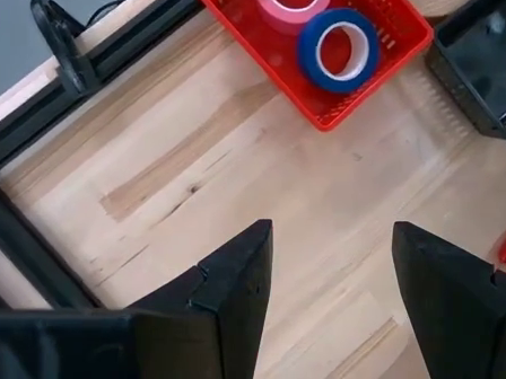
Sideways, where's the black basket at (476, 54) compared to the fingertips?
a: right: 0.145 m
b: left: 0.145 m
-> a
Sideways, where's the pink tape roll at (288, 19) compared to the fingertips?
a: left: 0.022 m
b: right: 0.022 m
-> a
Sideways, where's the blue tape roll at (342, 18) compared to the fingertips?
-> right: 0.020 m
How far forward until the jaws are level with the blue tape roll at (342, 18)?
a: 0.347 m
b: 0.205 m
-> b
From the tips of the fingers, how far forward along the approach axis is the pink tape roll at (288, 19)?
a: 1.036 m
b: 0.476 m
c: 0.219 m
-> c
Report the depth value at the black basket at (476, 54).
a: 0.132 m
b: 0.510 m
c: 0.207 m
d: 0.325 m
-> d
